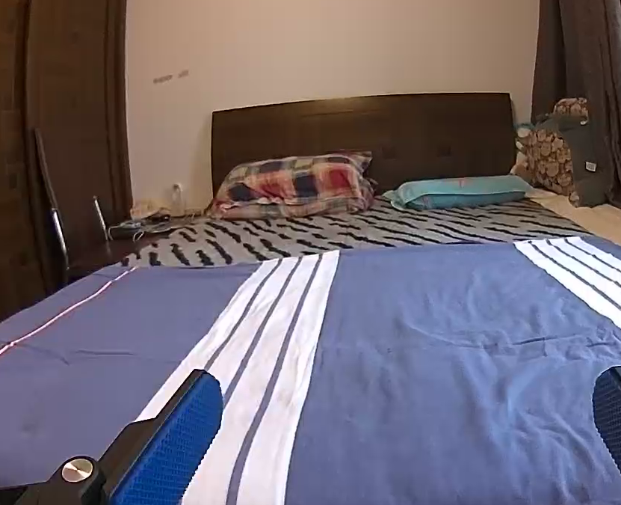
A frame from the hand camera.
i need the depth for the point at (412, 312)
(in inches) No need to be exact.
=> 29 in.
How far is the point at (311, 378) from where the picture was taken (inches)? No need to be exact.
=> 22 in.
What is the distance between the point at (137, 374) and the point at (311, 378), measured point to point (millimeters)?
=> 259 mm.
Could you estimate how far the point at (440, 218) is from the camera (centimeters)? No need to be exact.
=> 156 cm.
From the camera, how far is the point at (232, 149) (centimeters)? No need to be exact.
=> 222 cm.
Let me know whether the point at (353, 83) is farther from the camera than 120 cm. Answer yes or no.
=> Yes.
